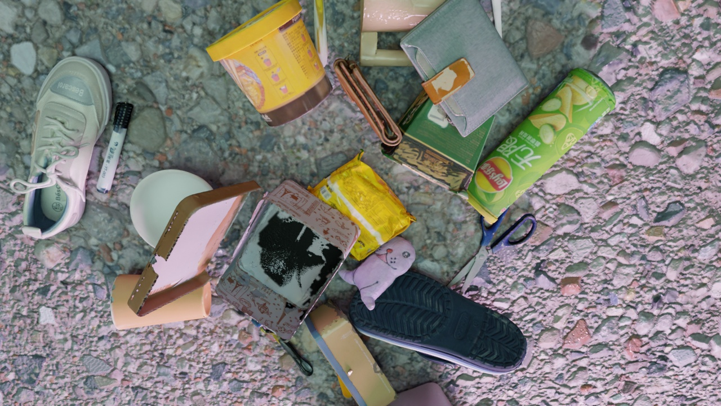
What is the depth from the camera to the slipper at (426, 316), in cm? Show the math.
Edge pixels: (353, 295), (526, 349)
Real span across the line of sight ~ 26.3 cm
Apparent span = sqrt((526 - 353)**2 + (349 - 295)**2) = 181 px
Focal length ~ 520 px
Distance = focal length * real span / apparent span = 520 * 26.3 / 181 = 75.6 cm
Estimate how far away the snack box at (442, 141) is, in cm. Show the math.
Edge pixels: (381, 143), (469, 183)
Real span across the line of sight ~ 12.0 cm
Apparent span = sqrt((469 - 381)**2 + (183 - 143)**2) = 97 px
Distance = focal length * real span / apparent span = 520 * 12.0 / 97 = 64.3 cm
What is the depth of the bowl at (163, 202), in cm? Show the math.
Edge pixels: (198, 176), (139, 235)
Real span across the line of sight ~ 11.2 cm
Apparent span = sqrt((198 - 139)**2 + (235 - 176)**2) = 83 px
Distance = focal length * real span / apparent span = 520 * 11.2 / 83 = 70.2 cm
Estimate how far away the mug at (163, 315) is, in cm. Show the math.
Edge pixels: (111, 300), (211, 300)
Real span across the line of sight ~ 14.3 cm
Apparent span = 211 - 111 = 100 px
Distance = focal length * real span / apparent span = 520 * 14.3 / 100 = 74.4 cm
